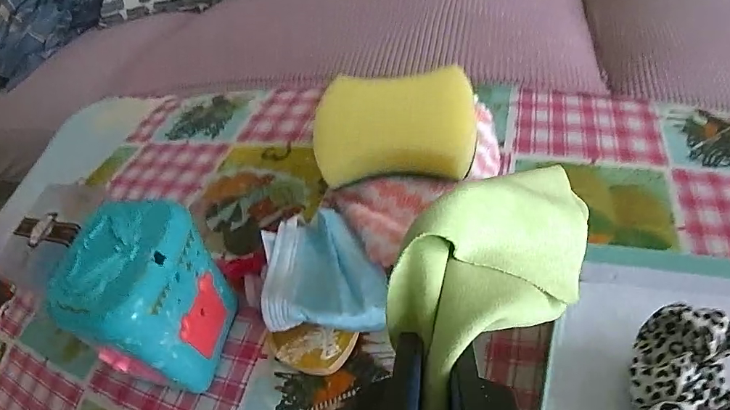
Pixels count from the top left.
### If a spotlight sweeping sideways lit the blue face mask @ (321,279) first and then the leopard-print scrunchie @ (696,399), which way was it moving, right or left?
Right

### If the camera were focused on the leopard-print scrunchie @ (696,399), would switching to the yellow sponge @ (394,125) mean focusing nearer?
No

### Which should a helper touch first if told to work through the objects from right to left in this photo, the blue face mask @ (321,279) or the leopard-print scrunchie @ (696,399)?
The leopard-print scrunchie

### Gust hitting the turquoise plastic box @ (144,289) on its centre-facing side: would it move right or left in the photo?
Left

